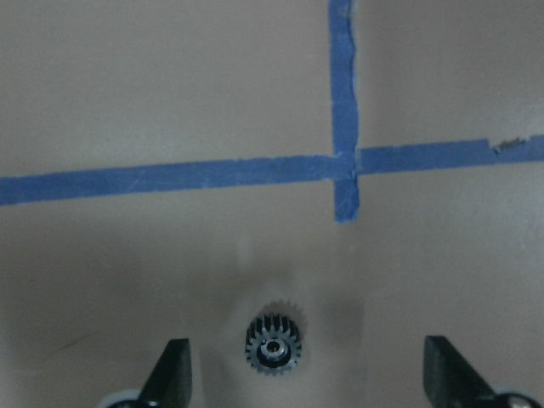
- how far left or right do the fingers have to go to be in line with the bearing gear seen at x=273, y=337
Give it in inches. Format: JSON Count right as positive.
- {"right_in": -0.5}
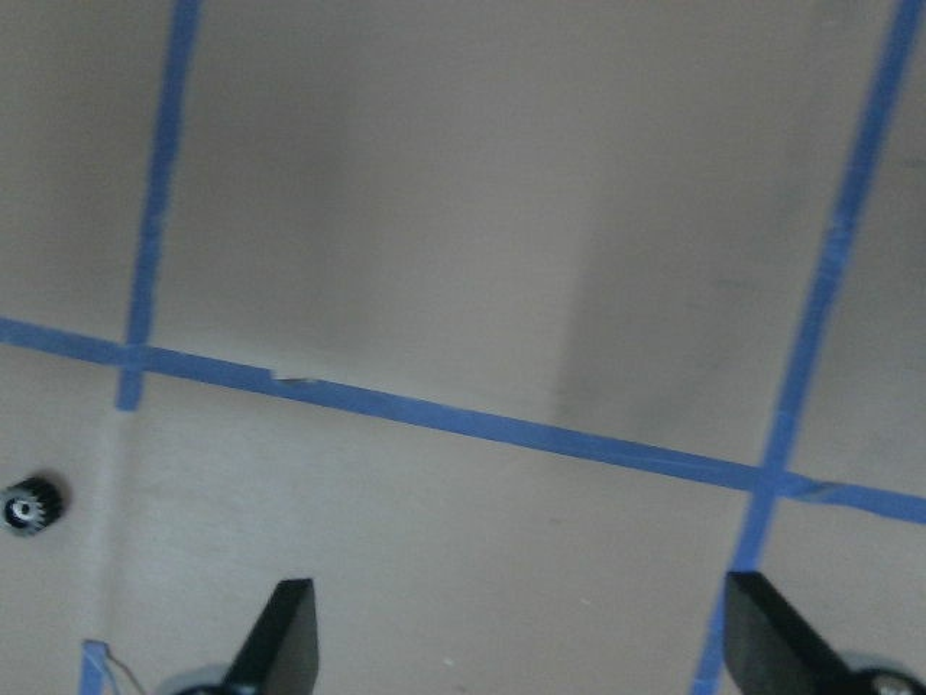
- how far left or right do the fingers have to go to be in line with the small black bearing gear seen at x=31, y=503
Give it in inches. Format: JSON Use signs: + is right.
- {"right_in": -7.3}
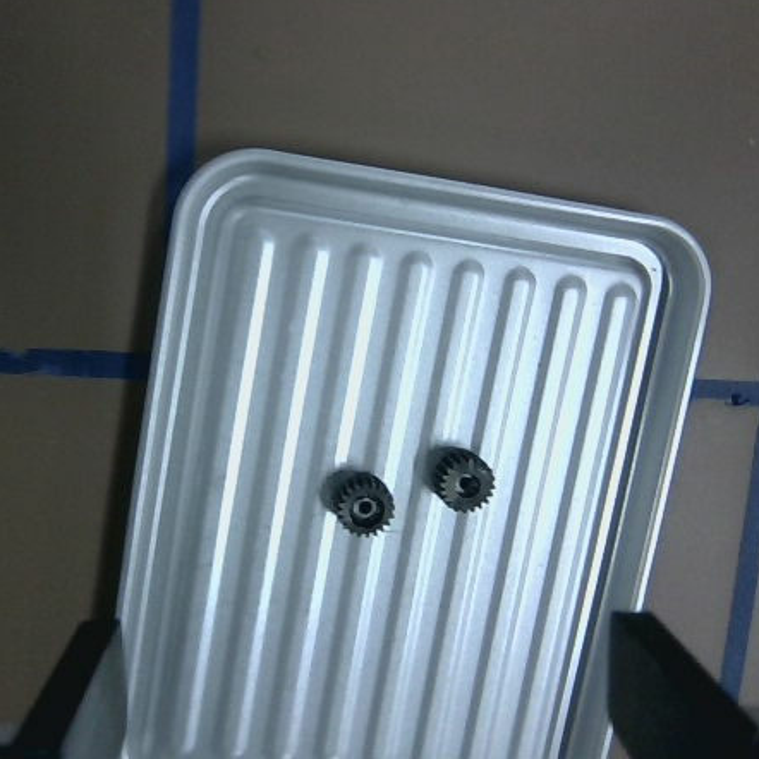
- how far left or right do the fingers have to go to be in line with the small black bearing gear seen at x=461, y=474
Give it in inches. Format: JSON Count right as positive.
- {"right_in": 1.8}
